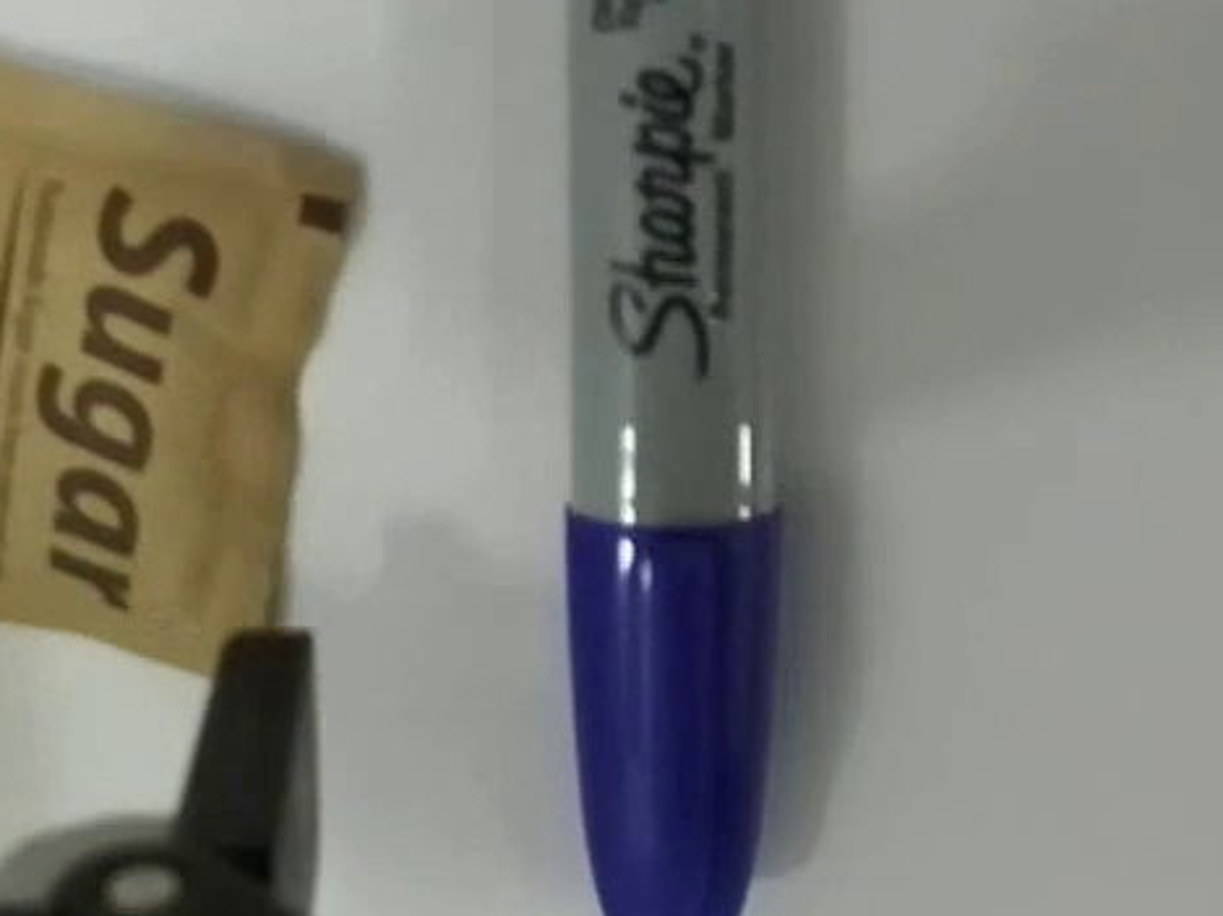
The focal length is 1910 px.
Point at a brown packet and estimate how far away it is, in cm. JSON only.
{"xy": [121, 249], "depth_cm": 19.6}
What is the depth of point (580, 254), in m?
0.182
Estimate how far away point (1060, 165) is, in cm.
18.8
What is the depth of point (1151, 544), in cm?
19.9
